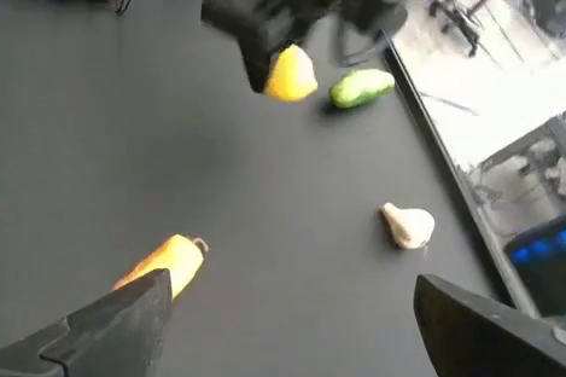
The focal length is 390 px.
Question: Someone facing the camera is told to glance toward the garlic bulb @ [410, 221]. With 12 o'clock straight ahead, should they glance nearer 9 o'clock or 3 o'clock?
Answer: 9 o'clock

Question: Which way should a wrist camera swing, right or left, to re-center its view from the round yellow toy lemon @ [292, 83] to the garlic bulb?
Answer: right

